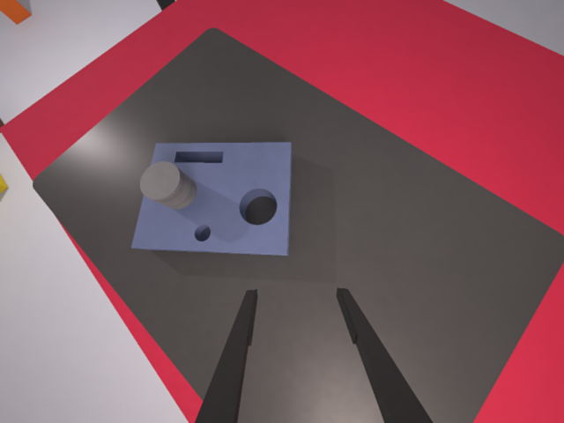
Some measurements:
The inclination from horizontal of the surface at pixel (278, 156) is 0 degrees.
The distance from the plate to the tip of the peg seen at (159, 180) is 4.1 centimeters.
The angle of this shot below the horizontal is 74 degrees.
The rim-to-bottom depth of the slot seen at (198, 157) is 2.7 centimeters.
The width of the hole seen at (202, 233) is 2.2 centimeters.
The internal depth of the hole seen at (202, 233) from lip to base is 1.7 centimeters.
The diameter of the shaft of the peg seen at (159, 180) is 4.9 centimeters.
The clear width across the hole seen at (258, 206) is 5.0 centimeters.
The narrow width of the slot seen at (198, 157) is 1.8 centimeters.
